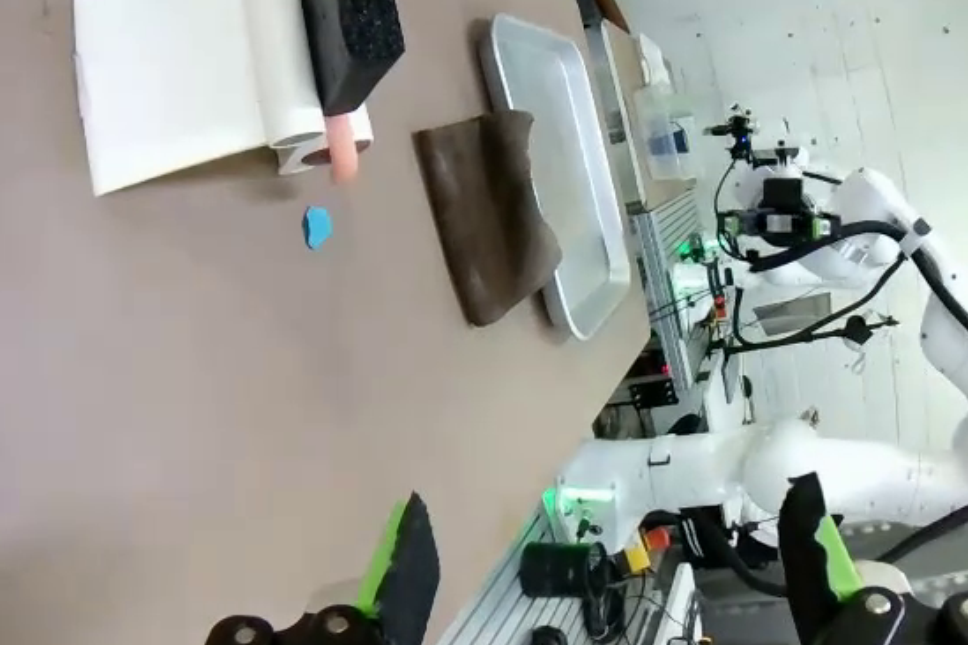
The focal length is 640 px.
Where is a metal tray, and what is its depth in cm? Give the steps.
Position in the image: (538, 74)
Edges: (522, 21), (602, 323)
Size in the image = √((602 - 522)² + (323 - 21)²) = 312 px
True size ≈ 36.1 cm
Distance from the camera = focal length · true size / size in the image = 640 · 36.1 / 312 = 74.1 cm
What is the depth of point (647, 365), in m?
2.054
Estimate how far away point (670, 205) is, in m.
2.252
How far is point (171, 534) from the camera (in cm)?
24.2
